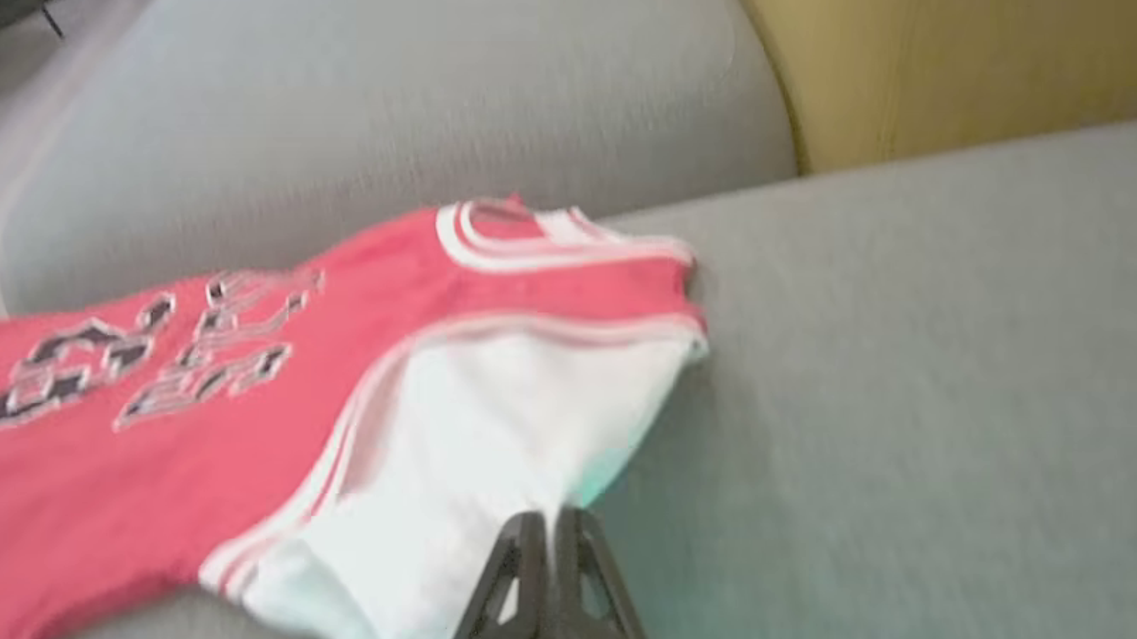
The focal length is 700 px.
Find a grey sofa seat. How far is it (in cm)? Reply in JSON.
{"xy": [383, 62], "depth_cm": 47.0}
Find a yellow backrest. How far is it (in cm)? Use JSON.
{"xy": [968, 23], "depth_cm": 30.8}
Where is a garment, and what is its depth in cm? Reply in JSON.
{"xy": [12, 472], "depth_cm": 23.4}
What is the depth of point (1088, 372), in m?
0.20
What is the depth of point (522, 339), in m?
0.18
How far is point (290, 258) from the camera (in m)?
0.45
